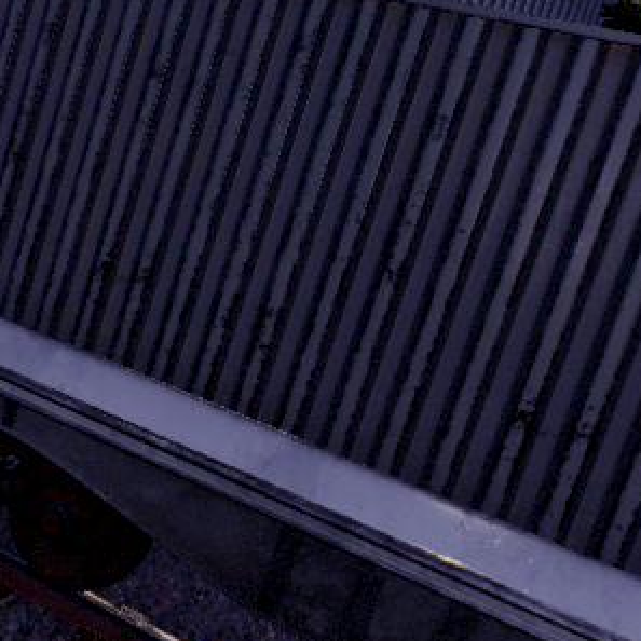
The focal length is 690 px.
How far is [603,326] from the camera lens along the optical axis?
3.33 metres

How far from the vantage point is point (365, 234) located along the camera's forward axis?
3.66 m

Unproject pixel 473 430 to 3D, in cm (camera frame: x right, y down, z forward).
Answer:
(76, 55, 350)

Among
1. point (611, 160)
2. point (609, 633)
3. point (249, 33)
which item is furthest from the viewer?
point (249, 33)

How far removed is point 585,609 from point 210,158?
2983 mm

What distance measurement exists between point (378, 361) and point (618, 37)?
6.28 ft

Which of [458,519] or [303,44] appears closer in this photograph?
[458,519]

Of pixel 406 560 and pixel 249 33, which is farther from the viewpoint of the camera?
pixel 249 33

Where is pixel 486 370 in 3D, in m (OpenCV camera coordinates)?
(0.82, 0.25, 3.46)

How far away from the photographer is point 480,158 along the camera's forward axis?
11.4 ft

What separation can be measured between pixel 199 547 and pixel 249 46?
2.79 meters

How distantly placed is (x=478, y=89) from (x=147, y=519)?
9.59 feet

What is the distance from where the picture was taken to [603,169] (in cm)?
332

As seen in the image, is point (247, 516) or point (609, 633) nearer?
point (609, 633)

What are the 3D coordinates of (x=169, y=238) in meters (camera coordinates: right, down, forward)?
(-0.89, -0.48, 4.00)

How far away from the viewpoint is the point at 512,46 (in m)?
3.46

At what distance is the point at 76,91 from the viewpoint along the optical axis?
13.6ft

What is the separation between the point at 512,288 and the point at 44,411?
2.68m

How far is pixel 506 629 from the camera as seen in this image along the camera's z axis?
334 cm

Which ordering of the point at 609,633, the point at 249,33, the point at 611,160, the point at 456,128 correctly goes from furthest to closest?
the point at 249,33
the point at 456,128
the point at 611,160
the point at 609,633

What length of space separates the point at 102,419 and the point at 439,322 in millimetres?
1924

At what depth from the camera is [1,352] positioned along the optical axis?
13.5 feet

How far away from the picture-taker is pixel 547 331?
3381mm
